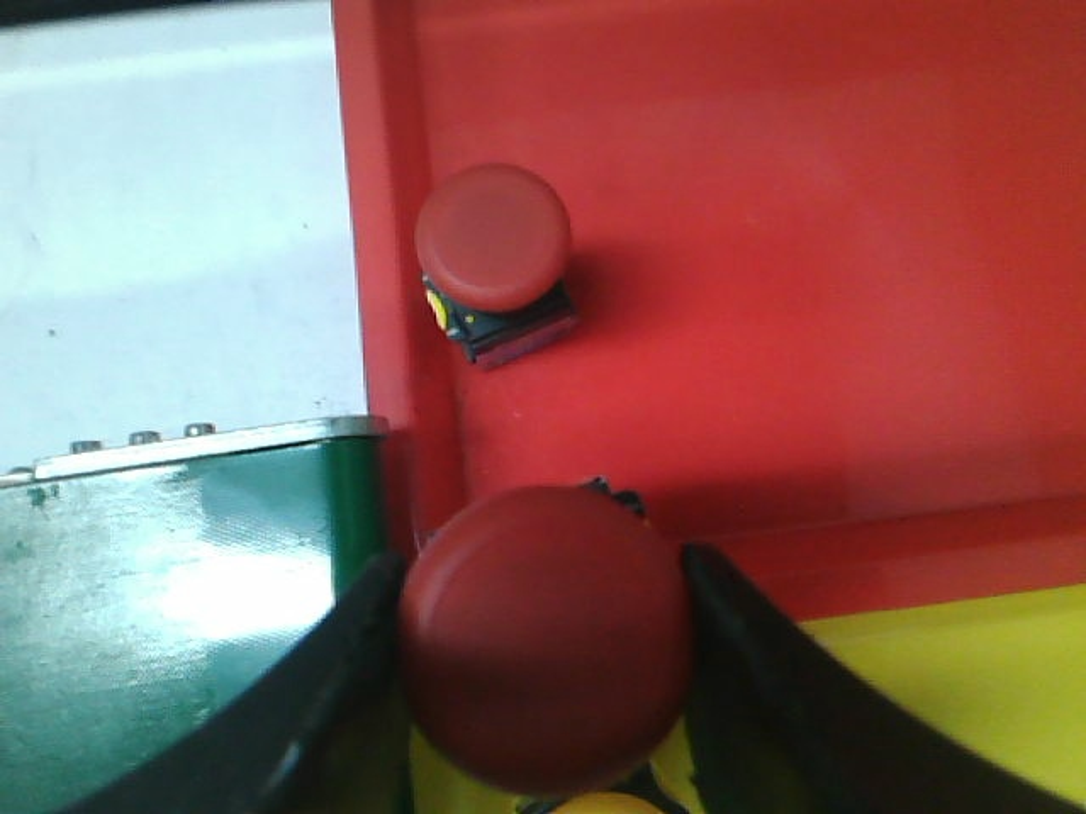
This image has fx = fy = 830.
Which is farther out, the red tray located at (823, 195) or the red button located at (492, 233)?
The red tray.

From this photo, how wide is the red button located at (492, 233)? Roughly is fine.
0.04 meters.

